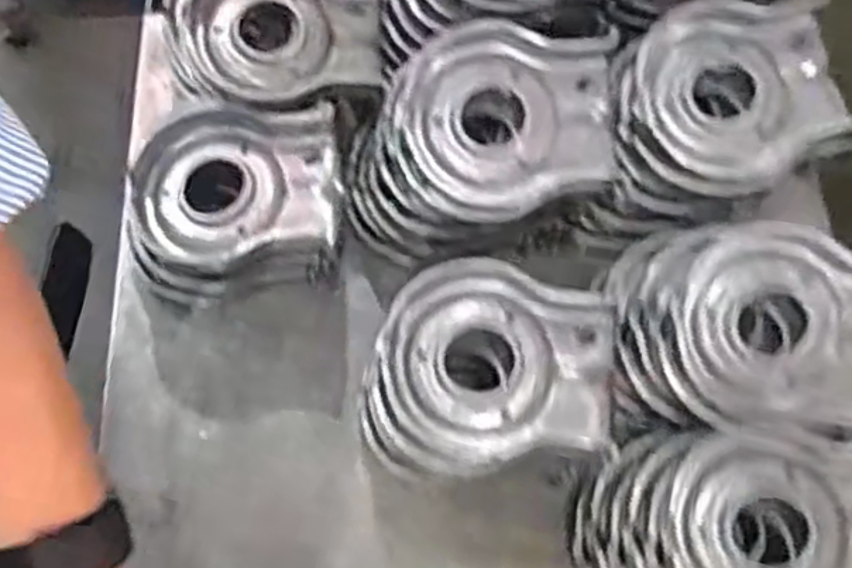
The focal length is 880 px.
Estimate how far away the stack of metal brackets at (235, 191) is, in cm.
56.4
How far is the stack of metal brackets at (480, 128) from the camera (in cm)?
54.8
